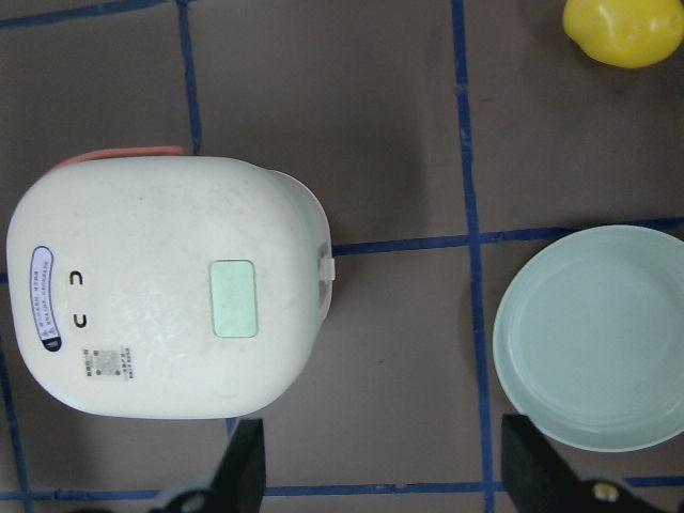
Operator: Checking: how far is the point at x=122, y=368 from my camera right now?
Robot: Approximately 29.4 cm.
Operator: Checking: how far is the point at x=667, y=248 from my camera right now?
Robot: Approximately 41.9 cm.
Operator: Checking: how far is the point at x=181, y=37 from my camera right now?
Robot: Approximately 45.2 cm.
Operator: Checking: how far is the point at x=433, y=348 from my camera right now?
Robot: Approximately 46.6 cm.
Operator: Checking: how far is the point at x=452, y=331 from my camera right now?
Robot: Approximately 46.2 cm.
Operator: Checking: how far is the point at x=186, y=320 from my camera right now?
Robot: Approximately 28.6 cm.
